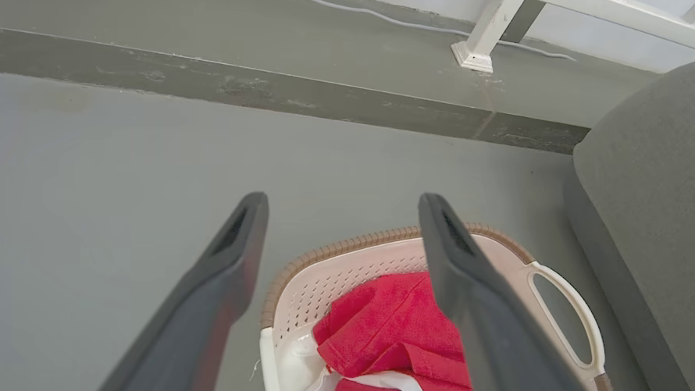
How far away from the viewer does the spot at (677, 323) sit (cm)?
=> 42.4 cm
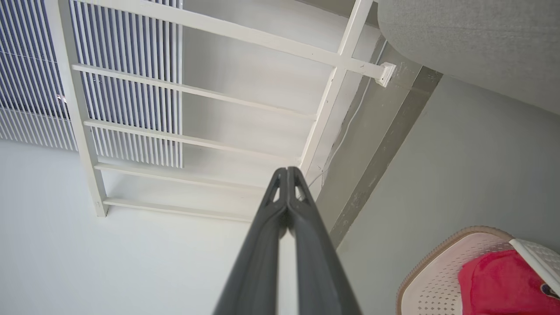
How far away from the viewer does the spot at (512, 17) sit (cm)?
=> 14.7 cm
